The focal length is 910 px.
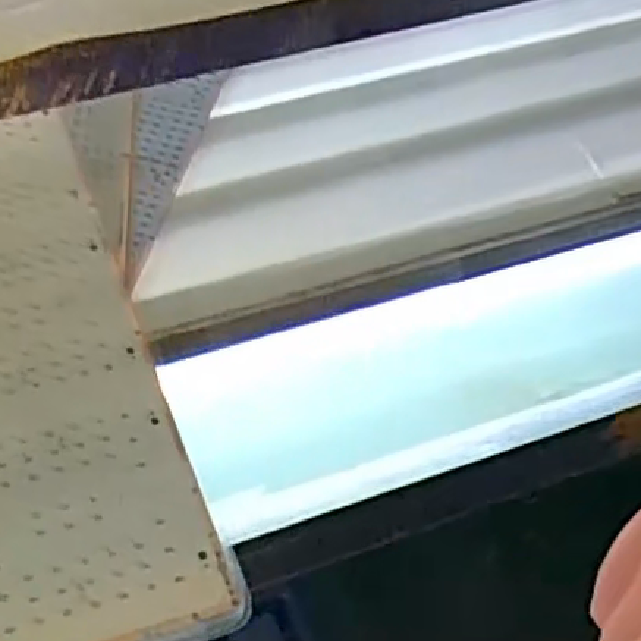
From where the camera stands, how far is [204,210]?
22.18 inches

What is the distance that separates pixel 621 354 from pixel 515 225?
76.9cm

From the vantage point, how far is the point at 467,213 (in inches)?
23.71

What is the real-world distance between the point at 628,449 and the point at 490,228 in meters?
0.46

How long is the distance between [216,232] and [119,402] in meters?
0.14

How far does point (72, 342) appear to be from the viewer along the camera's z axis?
48.4cm

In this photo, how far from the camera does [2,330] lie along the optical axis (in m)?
0.48

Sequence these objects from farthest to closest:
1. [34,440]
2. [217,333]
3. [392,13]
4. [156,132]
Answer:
1. [156,132]
2. [217,333]
3. [34,440]
4. [392,13]

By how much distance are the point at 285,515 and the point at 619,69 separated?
43.2 centimetres

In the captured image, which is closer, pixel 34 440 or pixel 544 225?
pixel 34 440

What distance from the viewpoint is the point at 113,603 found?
0.41 metres

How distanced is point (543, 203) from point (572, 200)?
2.1 centimetres

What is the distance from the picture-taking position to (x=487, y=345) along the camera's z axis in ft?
4.13

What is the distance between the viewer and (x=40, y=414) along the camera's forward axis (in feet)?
1.50

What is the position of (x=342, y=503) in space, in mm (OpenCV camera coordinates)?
(17, 157, 794)

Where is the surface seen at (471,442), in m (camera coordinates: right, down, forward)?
(0.133, 0.111, 0.859)

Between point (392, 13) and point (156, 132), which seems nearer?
point (392, 13)

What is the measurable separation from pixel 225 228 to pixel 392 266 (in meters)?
0.10

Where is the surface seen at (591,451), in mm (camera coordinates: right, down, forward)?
(257, 126, 933)

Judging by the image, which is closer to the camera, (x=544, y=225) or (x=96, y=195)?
(x=96, y=195)

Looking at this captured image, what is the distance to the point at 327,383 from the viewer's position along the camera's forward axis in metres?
1.24

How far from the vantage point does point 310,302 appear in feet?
1.81

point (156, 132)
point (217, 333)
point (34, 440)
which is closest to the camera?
point (34, 440)
